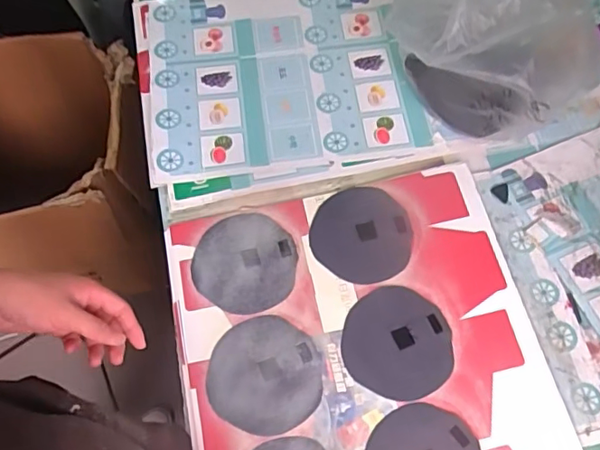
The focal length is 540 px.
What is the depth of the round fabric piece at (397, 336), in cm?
71.9
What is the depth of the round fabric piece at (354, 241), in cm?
77.5
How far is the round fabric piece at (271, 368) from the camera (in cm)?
70.2
